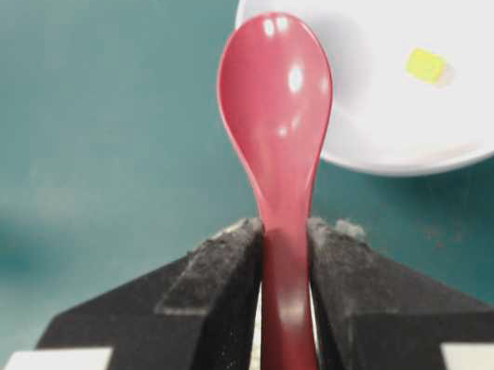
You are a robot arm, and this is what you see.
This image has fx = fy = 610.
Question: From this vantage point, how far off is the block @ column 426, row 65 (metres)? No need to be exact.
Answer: About 0.28 metres from the camera.

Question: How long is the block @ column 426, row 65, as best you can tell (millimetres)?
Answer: It comes to about 19 millimetres.

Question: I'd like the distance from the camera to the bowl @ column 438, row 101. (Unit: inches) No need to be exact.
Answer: Roughly 11 inches from the viewpoint.

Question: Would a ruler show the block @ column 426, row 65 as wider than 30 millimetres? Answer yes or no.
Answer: no

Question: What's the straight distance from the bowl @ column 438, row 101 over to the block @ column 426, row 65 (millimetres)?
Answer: Best guess: 19 millimetres.

